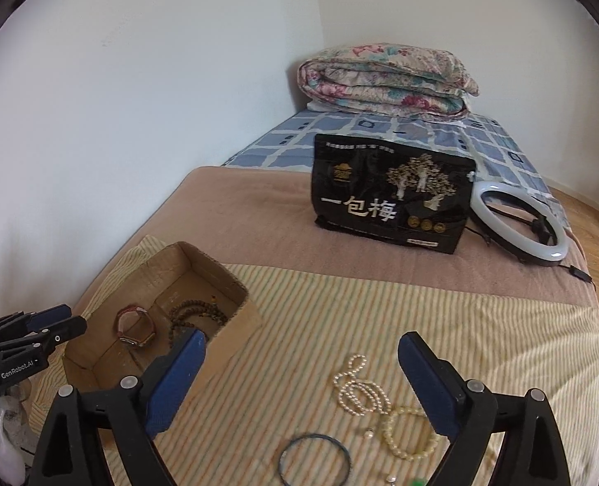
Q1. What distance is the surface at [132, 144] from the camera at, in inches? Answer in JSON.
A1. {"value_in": 17.3}

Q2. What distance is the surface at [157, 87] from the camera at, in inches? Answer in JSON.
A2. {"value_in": 17.5}

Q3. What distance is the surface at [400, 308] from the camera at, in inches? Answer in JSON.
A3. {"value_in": 11.2}

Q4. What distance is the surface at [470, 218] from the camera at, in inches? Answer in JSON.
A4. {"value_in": 15.4}

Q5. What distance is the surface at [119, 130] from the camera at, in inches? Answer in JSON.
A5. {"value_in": 15.6}

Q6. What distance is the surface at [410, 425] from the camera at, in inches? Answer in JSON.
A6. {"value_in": 7.3}

